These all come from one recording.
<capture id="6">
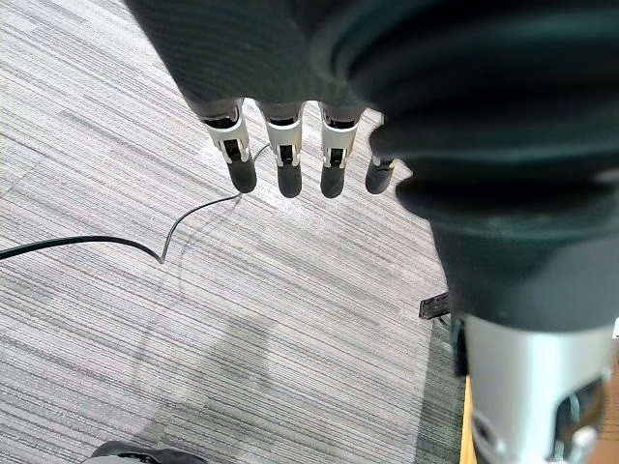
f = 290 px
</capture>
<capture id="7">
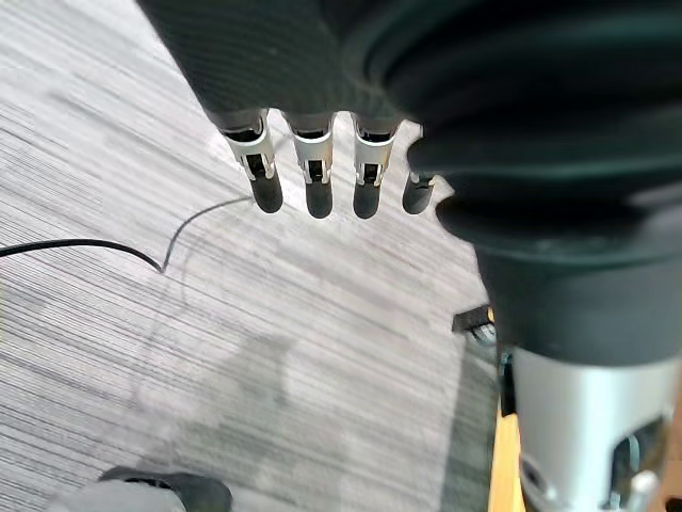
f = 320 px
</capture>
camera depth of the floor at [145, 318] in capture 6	0.537 m
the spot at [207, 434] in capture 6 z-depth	0.501 m
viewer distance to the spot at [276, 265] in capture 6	0.674 m
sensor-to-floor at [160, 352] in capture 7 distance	0.527 m
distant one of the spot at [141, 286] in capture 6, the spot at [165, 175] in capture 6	the spot at [165, 175] in capture 6
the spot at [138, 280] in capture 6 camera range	0.558 m
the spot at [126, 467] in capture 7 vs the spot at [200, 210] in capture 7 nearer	the spot at [126, 467] in capture 7
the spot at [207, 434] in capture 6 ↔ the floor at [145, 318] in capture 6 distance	0.230 m
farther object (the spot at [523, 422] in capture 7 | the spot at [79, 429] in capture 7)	the spot at [79, 429] in capture 7
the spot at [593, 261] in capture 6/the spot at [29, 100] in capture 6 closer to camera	the spot at [593, 261] in capture 6
